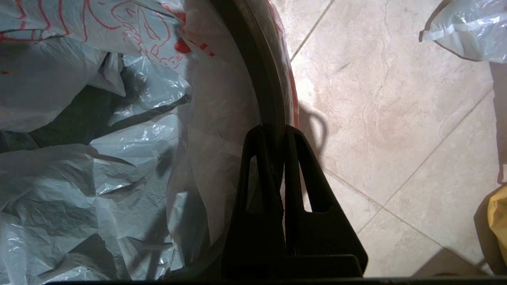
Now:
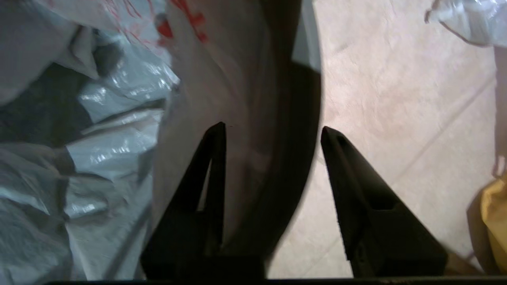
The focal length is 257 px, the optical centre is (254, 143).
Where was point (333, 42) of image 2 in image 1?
[333, 63]
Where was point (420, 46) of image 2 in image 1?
[416, 63]
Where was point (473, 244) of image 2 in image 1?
[483, 250]
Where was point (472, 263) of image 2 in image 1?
[484, 269]
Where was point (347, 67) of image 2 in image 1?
[347, 84]
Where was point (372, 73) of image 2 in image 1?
[372, 90]
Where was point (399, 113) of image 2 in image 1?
[400, 125]
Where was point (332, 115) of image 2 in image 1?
[335, 129]
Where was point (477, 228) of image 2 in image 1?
[487, 234]
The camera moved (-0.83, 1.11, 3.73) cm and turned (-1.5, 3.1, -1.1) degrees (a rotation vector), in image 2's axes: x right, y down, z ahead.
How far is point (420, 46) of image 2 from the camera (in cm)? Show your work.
Same point in image 1: (416, 63)
Lens distortion: small
Without the rotation = (416, 63) rotated by (1.5, -3.1, 1.1) degrees = (400, 61)
Parallax in x = 400 − 420 = -20 px
Pixels from centre = 400 − 254 = 146 px
Depth = (focal length × move right − pixels from centre × move ahead) / parallax = (257 × (-0.83) − 146 × 3.73) / (-20) = (-213.31 − 544.58) / (-20) = -757.89 / (-20) = 37.9 cm
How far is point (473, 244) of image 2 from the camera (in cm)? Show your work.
Same point in image 1: (483, 250)
Lens distortion: small
Without the rotation = (483, 250) rotated by (1.5, -3.1, 1.1) degrees = (455, 242)
Parallax in x = 455 − 473 = -18 px
Pixels from centre = 455 − 254 = 201 px
Depth = (focal length × move right − pixels from centre × move ahead) / parallax = (257 × (-0.83) − 201 × 3.73) / (-18) = (-213.31 − 749.73) / (-18) = -963.04 / (-18) = 53.5 cm
